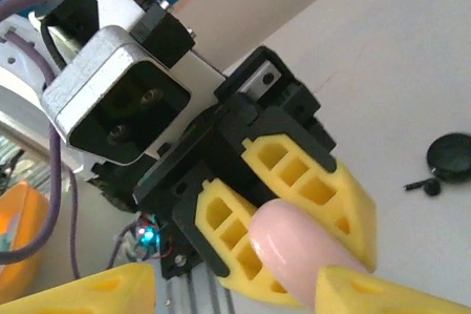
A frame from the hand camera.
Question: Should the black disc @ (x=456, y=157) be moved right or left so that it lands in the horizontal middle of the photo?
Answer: Left

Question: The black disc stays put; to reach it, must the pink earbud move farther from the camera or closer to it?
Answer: Farther

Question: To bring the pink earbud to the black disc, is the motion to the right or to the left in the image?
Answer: Right

